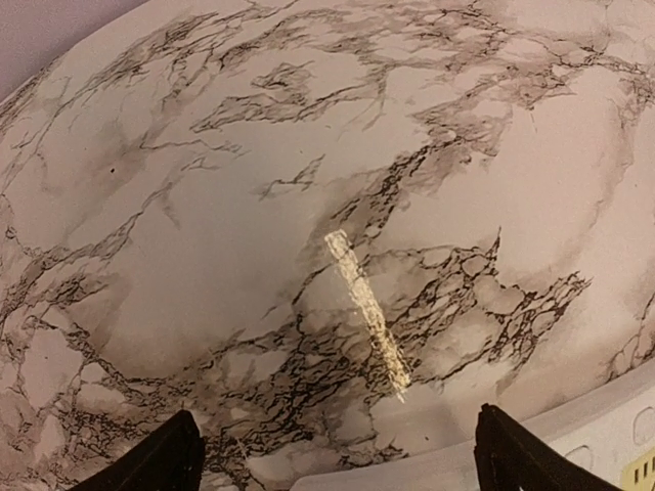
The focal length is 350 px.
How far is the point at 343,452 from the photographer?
0.425ft

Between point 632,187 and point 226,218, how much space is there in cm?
23.1

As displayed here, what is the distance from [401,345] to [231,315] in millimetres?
74

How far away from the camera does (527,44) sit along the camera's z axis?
0.177 metres

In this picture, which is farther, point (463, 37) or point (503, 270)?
point (463, 37)

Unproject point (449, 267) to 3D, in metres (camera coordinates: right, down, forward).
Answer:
(0.051, 0.007, 0.146)

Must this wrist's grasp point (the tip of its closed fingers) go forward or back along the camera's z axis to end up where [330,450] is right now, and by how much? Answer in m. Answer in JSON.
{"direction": "forward", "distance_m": 0.037}

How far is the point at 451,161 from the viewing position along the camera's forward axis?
15.8 centimetres

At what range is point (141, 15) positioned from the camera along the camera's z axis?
195 mm

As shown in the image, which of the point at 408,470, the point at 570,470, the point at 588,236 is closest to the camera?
the point at 570,470

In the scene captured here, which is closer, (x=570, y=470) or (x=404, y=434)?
(x=570, y=470)

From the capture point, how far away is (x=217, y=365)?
139mm

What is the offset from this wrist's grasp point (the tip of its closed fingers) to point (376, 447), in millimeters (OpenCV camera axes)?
(17, 29, 37)

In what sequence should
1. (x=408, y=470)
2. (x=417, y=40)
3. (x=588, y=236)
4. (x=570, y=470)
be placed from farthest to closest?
(x=417, y=40) → (x=588, y=236) → (x=408, y=470) → (x=570, y=470)

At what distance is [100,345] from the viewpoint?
142 millimetres

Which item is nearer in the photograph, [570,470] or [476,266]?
[570,470]

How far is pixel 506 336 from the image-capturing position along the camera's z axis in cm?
13.8

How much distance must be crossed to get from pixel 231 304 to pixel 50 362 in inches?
4.66

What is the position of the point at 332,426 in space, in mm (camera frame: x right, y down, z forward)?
(-1, 73, 133)

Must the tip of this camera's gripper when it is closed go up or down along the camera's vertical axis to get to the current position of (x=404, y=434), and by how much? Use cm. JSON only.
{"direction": "down", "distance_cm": 2.4}

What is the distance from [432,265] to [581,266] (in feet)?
0.269

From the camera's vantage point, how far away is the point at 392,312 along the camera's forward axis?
14.3 cm

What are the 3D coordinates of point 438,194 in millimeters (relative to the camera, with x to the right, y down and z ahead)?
(48, -27, 154)

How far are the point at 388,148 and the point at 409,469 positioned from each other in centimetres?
14.7

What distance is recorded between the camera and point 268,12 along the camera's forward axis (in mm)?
186

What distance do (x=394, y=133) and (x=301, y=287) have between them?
87 millimetres

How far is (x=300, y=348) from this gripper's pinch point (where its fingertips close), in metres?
0.052
